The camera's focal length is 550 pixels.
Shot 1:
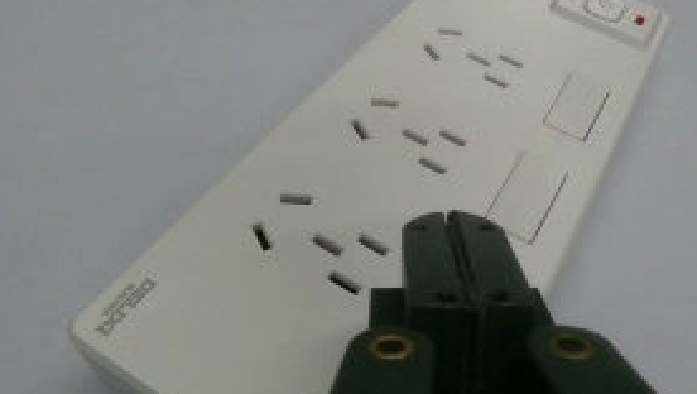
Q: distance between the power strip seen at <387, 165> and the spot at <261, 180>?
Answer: 3.4cm
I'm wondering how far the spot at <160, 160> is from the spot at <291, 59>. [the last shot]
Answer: 6.5cm
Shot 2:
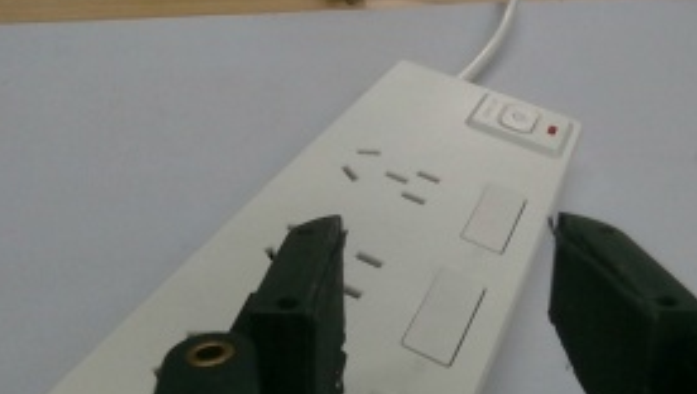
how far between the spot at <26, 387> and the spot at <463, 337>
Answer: 11.7cm
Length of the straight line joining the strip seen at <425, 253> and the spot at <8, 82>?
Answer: 20.6cm
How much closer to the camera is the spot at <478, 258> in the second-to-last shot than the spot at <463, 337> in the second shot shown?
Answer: 5.2cm
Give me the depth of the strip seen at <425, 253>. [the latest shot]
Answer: 16.1cm
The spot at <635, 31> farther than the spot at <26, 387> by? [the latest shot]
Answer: 20.3cm
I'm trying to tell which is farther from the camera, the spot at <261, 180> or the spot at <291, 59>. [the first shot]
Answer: The spot at <291, 59>
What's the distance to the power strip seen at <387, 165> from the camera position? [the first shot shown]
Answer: 15.2cm
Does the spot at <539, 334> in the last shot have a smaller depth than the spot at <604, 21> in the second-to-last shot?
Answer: Yes
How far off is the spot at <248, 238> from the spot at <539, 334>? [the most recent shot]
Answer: 9.7cm
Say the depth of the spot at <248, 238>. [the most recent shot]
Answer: 16.3cm
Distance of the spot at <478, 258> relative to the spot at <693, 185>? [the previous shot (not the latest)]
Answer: 14.3cm
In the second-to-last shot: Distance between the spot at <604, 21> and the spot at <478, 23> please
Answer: 4.8cm
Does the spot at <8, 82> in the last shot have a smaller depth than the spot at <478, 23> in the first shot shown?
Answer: No
